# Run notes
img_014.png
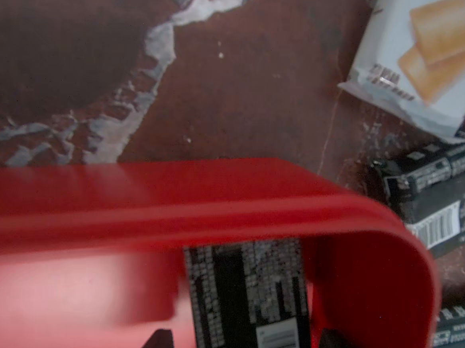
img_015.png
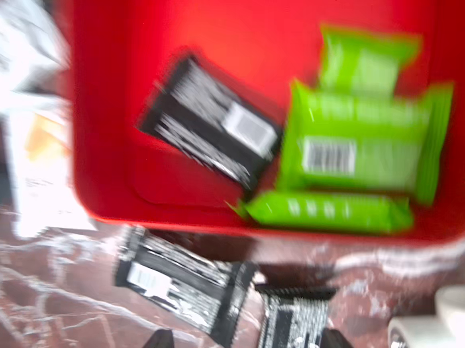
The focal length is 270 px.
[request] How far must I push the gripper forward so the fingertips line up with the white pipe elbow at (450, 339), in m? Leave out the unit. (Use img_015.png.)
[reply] 0.037
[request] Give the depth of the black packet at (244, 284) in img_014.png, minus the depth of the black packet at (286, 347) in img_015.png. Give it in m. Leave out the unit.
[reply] -0.085
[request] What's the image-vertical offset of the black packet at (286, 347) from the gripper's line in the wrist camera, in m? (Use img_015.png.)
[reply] 0.076 down
